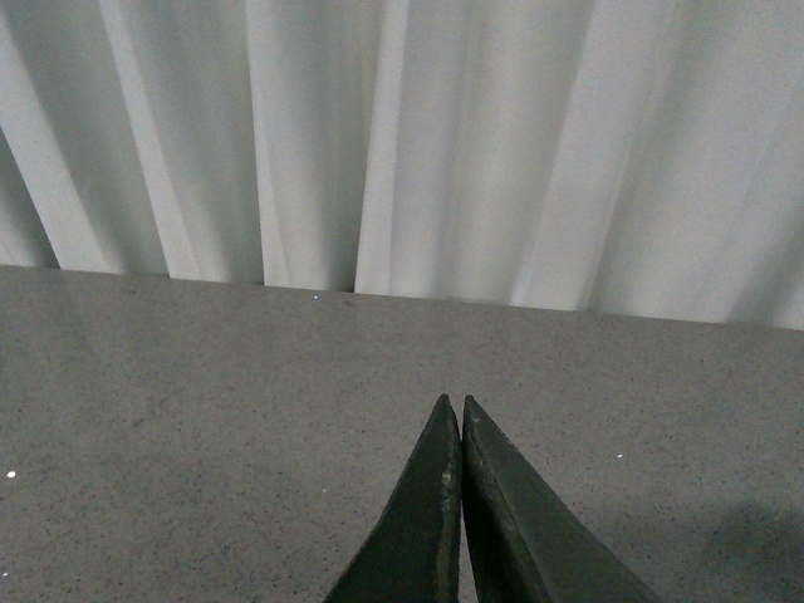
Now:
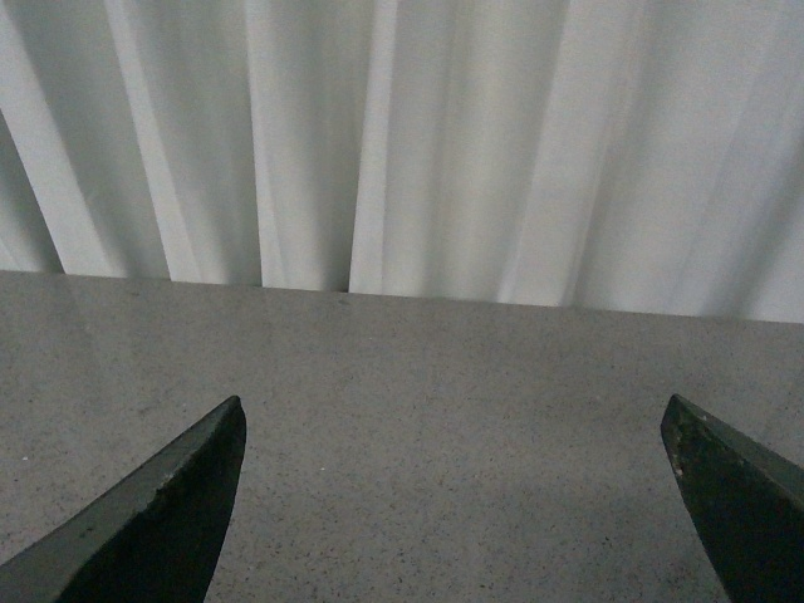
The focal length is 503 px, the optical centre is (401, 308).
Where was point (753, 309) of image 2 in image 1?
[781, 316]
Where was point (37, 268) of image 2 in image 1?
[31, 262]
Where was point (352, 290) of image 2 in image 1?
[358, 291]
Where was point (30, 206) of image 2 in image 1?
[23, 199]
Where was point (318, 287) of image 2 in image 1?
[323, 286]
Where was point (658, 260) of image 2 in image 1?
[682, 265]
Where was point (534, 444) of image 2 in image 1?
[549, 465]
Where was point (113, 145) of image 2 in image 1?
[108, 136]
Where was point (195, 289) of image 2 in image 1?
[194, 288]
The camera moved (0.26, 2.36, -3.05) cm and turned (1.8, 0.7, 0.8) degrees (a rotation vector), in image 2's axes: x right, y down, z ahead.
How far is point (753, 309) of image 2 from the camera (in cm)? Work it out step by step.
Same point in image 1: (781, 316)
Lens distortion: small
Corrected for the turn = (781, 316) rotated by (-1.8, -0.7, -0.8) degrees = (772, 326)
Disparity in x = 772 − 753 = 19 px
Pixels from centre = 772 − 401 = 371 px
Depth = (focal length × move right − pixels from centre × move ahead) / disparity = (503 × 0.26 − 371 × (-3.05)) / 19 = (130.78 − (-1131.55)) / 19 = 1262.33 / 19 = 66.4 cm
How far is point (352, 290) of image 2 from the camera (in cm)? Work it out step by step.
Same point in image 1: (358, 291)
Lens distortion: small
Corrected for the turn = (358, 291) rotated by (-1.8, -0.7, -0.8) degrees = (352, 307)
Disparity in y = 307 − 290 = 17 px
Pixels from centre = 307 − 308 = -1 px
Depth = (focal length × move down − pixels from centre × move ahead) / disparity = (503 × 2.36 − (-1) × (-3.05)) / 17 = (1187.08 − 3.05) / 17 = 1184.03 / 17 = 69.6 cm
